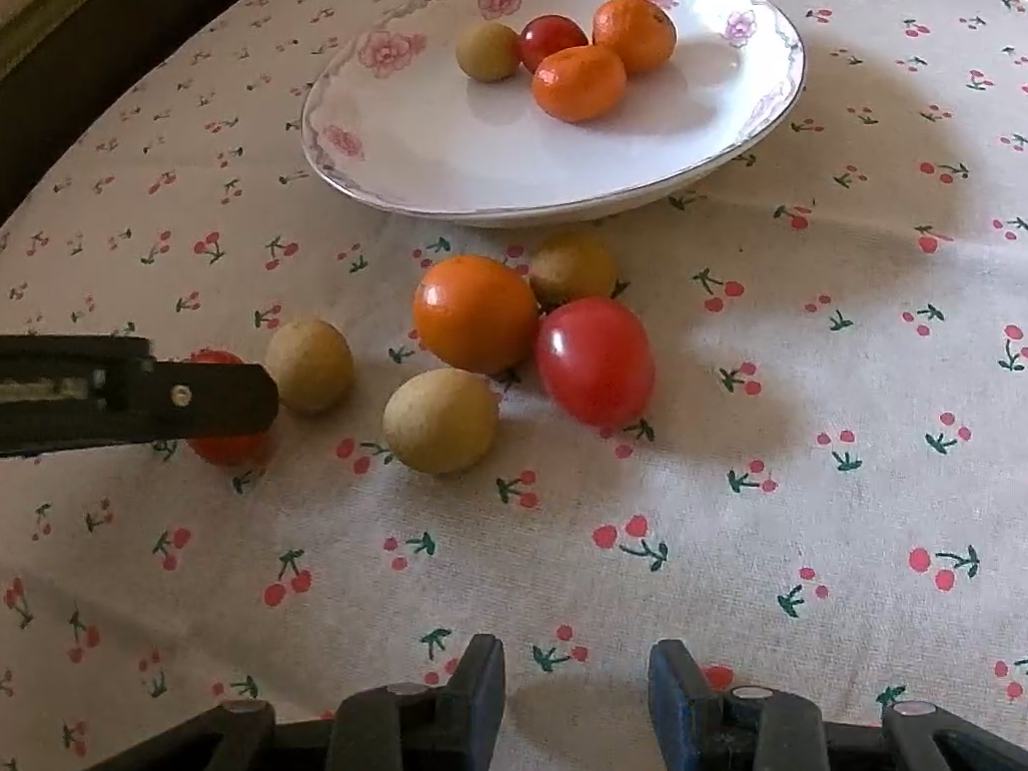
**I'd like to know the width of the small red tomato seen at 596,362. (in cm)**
2.9 cm

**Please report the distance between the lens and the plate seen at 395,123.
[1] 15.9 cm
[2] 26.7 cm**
[2] 26.7 cm

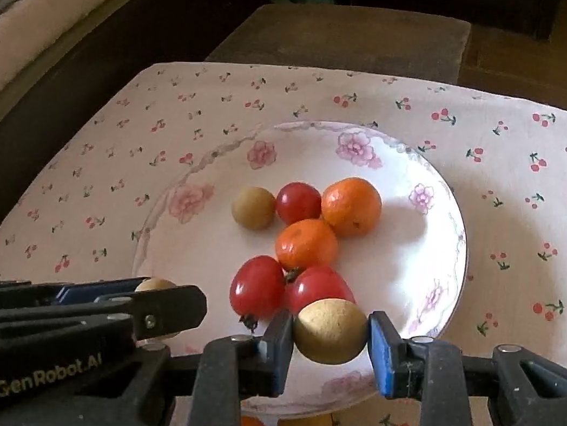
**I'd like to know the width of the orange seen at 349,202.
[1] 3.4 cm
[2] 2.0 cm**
[1] 3.4 cm

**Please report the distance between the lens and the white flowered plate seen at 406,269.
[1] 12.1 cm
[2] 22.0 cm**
[2] 22.0 cm

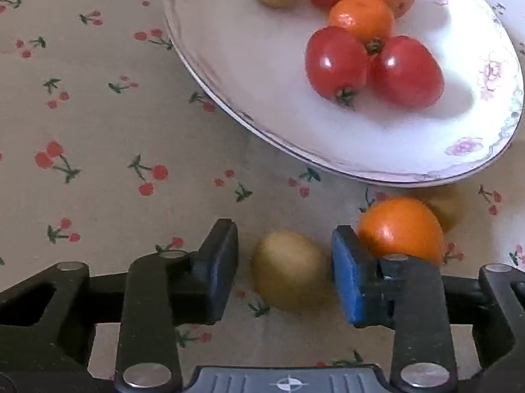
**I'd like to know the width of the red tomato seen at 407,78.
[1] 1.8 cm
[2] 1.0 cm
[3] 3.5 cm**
[3] 3.5 cm

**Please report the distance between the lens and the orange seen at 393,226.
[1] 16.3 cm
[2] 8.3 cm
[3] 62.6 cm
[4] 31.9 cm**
[1] 16.3 cm

